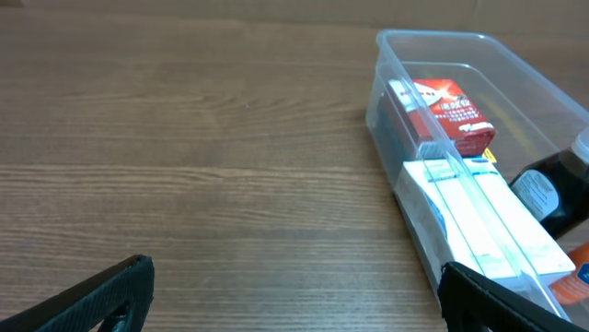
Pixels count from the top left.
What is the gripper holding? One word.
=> Nothing
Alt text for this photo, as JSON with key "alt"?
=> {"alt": "A clear plastic bin of boxes and bottles on a wooden surface, seen between two dark gripper fingers"}
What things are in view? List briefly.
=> Clear plastic bin, red box, white box, dark bottle, orange container, wooden surface, gripper fingers
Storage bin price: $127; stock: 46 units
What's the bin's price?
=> $127
Report the point-to-point distance between the bottles seen at [552, 195] and the spot at [36, 220]. Reply in plain English.
=> Straight-line distance, the bottles seen at [552, 195] to the spot at [36, 220]: 0.403 m.
